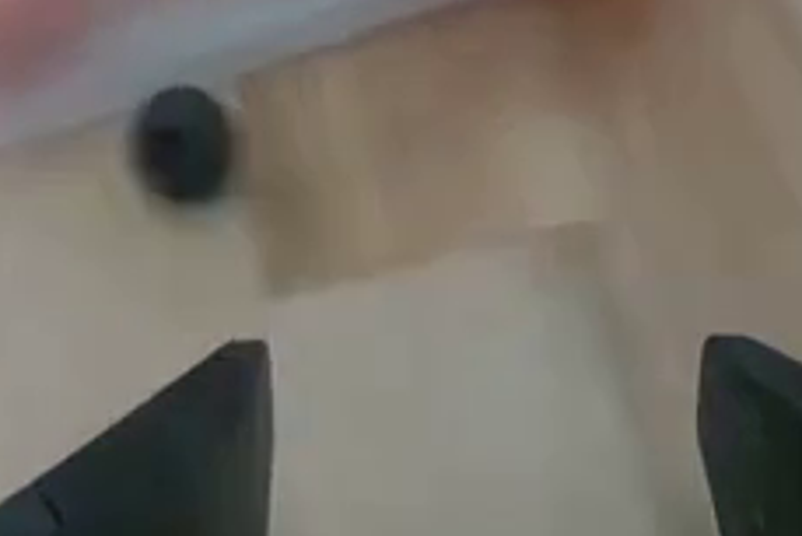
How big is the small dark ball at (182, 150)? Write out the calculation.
Physical span ≈ 1.6 cm
Endpoints: (182, 89), (182, 201)
Span in the image = 201 - 89 = 112 px
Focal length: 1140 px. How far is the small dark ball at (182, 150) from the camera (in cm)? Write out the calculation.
Depth = focal length × physical span / span in the image = 1140 × 1.6 / 112 = 16.3 cm
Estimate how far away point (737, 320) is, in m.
0.135
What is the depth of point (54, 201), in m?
0.165
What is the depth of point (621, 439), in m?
0.129
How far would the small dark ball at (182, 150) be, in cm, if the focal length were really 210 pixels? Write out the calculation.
Depth = focal length × physical span / span in the image = 210 × 1.6 / 112 = 3.0 cm
